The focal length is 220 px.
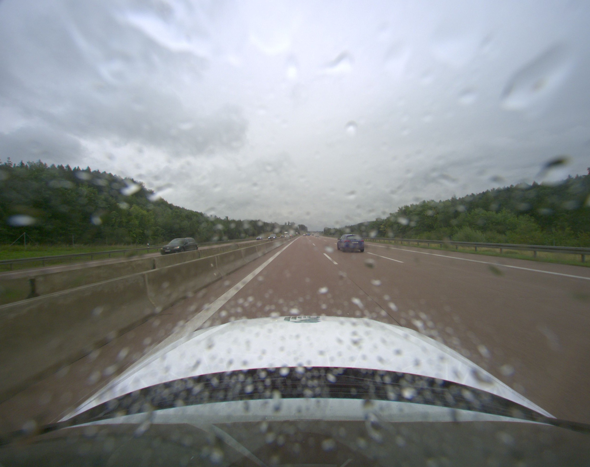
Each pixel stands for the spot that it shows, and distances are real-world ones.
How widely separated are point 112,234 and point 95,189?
924 centimetres

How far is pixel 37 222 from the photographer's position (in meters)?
28.3

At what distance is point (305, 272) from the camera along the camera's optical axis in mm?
8812

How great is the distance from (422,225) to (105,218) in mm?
79884

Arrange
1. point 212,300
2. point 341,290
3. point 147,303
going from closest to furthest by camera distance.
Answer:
point 147,303, point 212,300, point 341,290

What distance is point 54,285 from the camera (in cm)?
470

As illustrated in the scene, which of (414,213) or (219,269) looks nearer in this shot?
(219,269)

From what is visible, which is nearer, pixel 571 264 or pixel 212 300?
pixel 212 300

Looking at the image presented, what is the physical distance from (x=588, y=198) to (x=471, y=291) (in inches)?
2292

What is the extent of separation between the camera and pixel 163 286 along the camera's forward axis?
15.9 ft

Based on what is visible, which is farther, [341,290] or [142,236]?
[142,236]

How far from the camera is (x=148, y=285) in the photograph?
4.41 m

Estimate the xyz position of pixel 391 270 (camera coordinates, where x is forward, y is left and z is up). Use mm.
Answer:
(8817, -3706, -1512)

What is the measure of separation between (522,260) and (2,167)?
5105cm

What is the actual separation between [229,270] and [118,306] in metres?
5.16

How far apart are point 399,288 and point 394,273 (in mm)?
2298

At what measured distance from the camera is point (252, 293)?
568cm

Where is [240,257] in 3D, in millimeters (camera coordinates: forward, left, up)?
(10831, 2880, -1215)

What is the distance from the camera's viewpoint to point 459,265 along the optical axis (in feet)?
32.7

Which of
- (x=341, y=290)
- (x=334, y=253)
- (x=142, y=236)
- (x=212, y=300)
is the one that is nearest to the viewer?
(x=212, y=300)

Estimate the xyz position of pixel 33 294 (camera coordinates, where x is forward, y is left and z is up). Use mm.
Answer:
(4270, 5145, -1184)

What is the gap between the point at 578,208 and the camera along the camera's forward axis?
3758 centimetres

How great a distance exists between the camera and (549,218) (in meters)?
46.4
